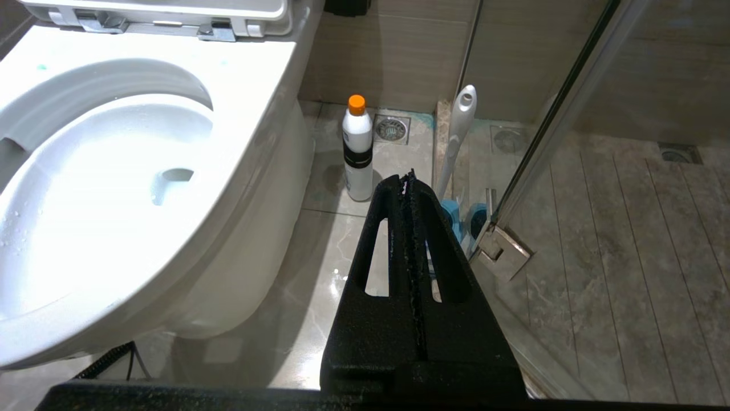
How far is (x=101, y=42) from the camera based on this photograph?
56.0cm

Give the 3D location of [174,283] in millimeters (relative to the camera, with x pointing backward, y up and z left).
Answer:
(-411, -86, 212)

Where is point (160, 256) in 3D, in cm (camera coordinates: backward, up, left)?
(-37.3, -5.0, 20.7)

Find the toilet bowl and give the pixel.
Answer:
(172, 188)

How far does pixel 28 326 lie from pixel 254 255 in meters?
0.370

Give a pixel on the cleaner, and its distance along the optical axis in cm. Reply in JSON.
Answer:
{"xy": [357, 149], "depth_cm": 74.7}

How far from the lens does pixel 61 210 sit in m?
0.542

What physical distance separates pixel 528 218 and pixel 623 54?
0.195m

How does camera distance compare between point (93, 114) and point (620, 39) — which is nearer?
point (620, 39)

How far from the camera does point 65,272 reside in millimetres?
491

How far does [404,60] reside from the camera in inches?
36.57

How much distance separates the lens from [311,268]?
0.808 meters

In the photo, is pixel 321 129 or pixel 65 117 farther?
pixel 321 129

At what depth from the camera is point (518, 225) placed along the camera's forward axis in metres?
0.436

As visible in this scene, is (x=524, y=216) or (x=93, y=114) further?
(x=93, y=114)

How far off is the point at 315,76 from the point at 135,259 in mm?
762

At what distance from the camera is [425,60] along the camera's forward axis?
919 mm

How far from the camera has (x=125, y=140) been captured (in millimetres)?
615

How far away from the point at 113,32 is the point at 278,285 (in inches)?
20.93
